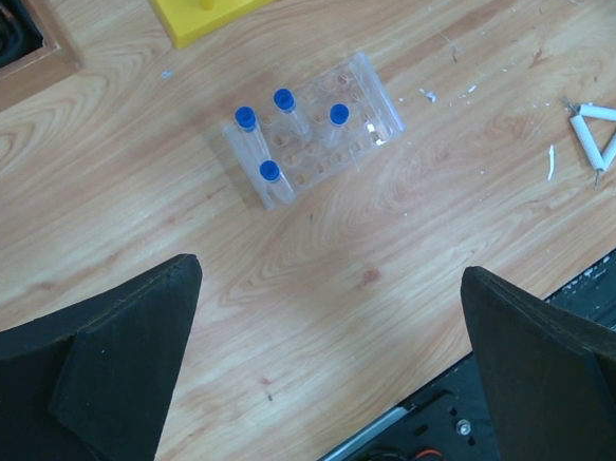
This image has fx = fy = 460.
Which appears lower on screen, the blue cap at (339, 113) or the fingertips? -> The fingertips.
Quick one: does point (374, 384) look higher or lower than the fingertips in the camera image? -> Lower.
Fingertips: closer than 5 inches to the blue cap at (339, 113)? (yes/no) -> No.
